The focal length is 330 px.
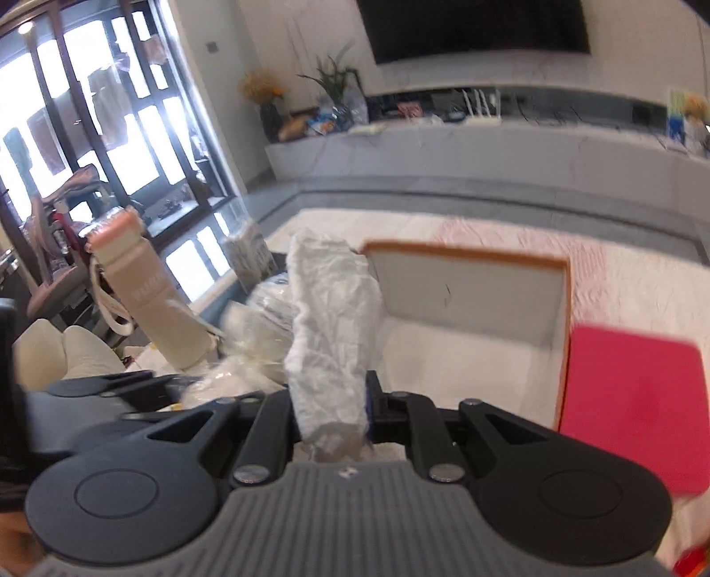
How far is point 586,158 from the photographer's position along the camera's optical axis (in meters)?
1.129

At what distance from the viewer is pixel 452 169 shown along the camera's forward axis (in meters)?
1.621

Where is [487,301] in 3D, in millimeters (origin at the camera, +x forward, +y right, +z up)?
(319, 140, -3)

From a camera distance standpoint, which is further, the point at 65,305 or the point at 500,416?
the point at 65,305

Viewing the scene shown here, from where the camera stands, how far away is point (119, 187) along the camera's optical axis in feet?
5.388

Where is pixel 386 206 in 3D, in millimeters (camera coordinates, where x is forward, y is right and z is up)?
(1608, 182, 456)

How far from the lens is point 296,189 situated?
219.3cm

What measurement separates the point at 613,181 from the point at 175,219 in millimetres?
2894

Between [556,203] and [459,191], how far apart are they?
48.7 centimetres

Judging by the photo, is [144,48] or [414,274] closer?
[414,274]

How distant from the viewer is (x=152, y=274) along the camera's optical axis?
375 millimetres

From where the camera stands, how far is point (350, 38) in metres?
1.559

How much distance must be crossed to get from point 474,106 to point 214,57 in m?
1.833

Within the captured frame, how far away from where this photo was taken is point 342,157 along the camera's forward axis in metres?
1.982

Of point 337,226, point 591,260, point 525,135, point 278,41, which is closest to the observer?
point 591,260

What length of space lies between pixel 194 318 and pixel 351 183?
1.713 meters

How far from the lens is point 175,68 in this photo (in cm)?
175.4

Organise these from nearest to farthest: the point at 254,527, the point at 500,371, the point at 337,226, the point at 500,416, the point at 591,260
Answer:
the point at 254,527 < the point at 500,416 < the point at 500,371 < the point at 591,260 < the point at 337,226

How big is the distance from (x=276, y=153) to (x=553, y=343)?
239.9 cm

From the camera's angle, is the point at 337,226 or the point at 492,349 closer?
the point at 492,349

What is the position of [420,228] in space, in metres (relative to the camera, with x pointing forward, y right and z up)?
(0.557, 0.122, 0.120)

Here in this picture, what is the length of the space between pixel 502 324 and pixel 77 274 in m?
1.767

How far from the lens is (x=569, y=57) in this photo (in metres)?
1.008
